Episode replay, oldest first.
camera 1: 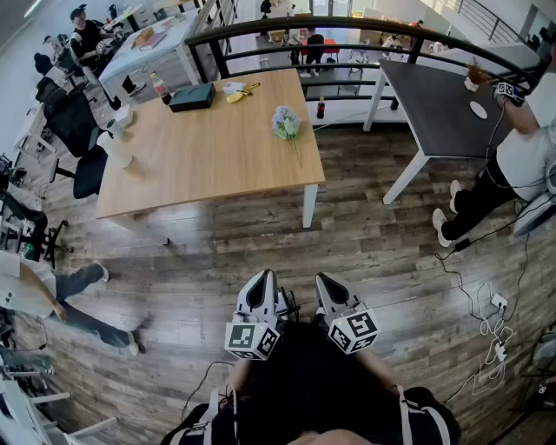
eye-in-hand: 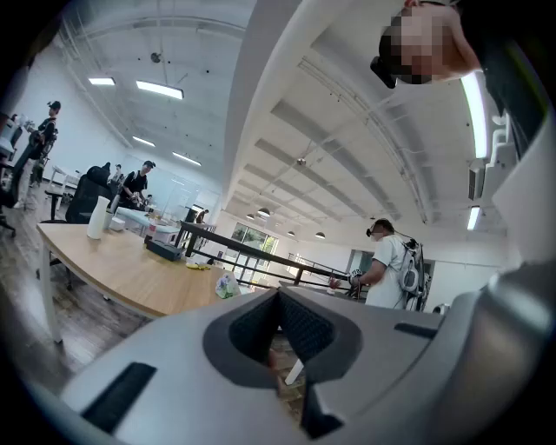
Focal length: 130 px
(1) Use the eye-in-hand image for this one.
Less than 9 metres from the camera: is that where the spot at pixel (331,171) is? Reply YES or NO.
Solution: YES
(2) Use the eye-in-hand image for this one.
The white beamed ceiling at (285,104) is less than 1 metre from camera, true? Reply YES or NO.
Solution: NO
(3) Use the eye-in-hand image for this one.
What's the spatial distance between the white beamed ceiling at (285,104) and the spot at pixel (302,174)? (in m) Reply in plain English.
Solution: Straight line: 2.30 metres.
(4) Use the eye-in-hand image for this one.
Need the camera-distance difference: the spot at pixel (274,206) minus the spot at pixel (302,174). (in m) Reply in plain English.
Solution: Something like 3.24 metres.
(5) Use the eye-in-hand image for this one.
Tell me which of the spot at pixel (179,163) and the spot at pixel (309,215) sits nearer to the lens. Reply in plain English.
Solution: The spot at pixel (179,163) is nearer the lens.
